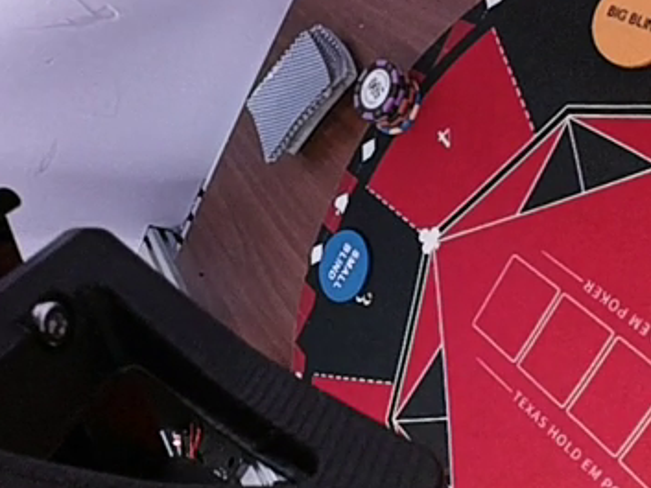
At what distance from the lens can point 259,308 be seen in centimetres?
49.8

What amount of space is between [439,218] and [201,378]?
291 millimetres

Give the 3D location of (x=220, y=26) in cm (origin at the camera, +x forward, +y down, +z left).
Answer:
(58.1, -21.2, 10.2)

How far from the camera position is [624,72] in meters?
0.28

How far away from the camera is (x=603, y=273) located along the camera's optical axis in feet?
0.91

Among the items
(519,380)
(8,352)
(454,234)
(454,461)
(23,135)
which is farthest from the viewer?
(23,135)

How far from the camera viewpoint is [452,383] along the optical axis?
1.114 feet

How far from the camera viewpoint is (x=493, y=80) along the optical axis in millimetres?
345

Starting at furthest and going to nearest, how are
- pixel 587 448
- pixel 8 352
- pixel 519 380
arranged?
pixel 519 380
pixel 587 448
pixel 8 352

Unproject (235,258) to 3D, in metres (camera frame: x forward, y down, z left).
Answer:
(0.537, 0.013, 0.078)

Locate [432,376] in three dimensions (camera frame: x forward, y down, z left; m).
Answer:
(0.351, 0.076, -0.061)

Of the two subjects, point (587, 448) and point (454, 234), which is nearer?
point (587, 448)

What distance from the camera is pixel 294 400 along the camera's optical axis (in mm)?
85

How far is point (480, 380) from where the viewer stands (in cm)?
32.5

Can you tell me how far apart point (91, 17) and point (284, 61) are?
20.4cm

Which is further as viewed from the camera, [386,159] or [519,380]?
[386,159]

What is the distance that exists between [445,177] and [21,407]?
0.31m

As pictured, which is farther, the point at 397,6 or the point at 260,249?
the point at 260,249

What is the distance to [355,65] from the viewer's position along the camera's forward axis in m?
0.45

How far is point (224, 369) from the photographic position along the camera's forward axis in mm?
87

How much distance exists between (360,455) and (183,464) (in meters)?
0.05

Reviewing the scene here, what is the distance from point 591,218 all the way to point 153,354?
9.82 inches

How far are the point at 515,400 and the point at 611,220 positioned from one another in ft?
0.34
